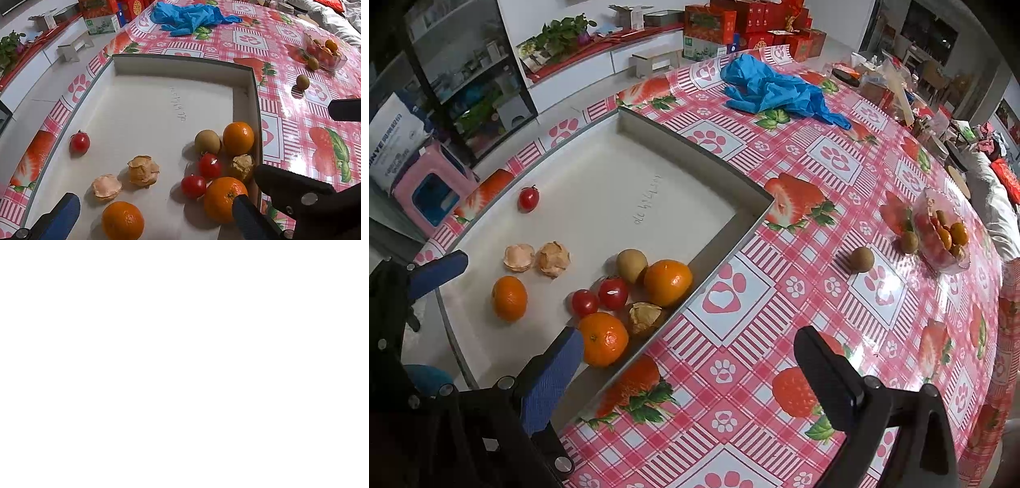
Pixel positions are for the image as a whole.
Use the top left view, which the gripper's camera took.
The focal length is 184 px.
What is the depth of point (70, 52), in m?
1.346
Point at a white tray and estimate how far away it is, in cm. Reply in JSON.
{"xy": [177, 81], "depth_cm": 25.1}
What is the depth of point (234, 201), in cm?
10.2
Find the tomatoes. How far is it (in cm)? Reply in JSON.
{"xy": [210, 166], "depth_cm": 16.0}
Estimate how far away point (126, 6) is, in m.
1.499
